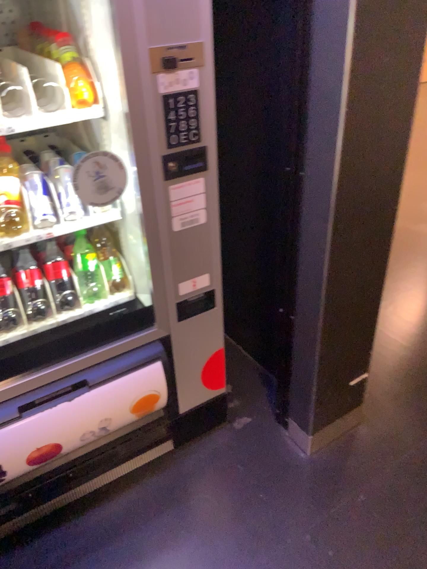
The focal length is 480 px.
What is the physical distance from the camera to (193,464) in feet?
5.16

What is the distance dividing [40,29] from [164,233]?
0.77 meters

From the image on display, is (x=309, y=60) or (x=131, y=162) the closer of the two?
(x=309, y=60)

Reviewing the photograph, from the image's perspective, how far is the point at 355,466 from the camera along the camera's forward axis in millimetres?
1545

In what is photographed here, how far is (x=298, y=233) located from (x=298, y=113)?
0.31 m

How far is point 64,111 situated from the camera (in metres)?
1.13

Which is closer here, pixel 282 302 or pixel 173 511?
pixel 173 511

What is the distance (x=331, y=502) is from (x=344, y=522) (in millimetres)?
67

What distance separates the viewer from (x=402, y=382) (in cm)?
183

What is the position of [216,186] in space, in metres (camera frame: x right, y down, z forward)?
(0.01, -0.24, 1.26)

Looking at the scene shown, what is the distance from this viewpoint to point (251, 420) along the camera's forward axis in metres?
1.72

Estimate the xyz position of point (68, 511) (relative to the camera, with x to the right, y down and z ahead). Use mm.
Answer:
(-441, 716, 1464)

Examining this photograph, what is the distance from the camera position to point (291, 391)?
1605 mm

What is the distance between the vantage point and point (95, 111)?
1.14m

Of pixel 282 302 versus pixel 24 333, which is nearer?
pixel 24 333

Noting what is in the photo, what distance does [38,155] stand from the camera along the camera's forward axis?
156 centimetres

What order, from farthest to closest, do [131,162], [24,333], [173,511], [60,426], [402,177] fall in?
1. [402,177]
2. [173,511]
3. [24,333]
4. [60,426]
5. [131,162]

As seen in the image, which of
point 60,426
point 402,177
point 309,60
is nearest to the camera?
point 309,60

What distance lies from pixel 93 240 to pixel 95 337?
36 cm

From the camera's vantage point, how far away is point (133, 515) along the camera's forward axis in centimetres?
144

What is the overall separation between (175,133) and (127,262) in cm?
47

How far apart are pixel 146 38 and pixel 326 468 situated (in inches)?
52.9

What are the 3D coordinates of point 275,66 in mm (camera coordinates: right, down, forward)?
(174, -582, 1309)
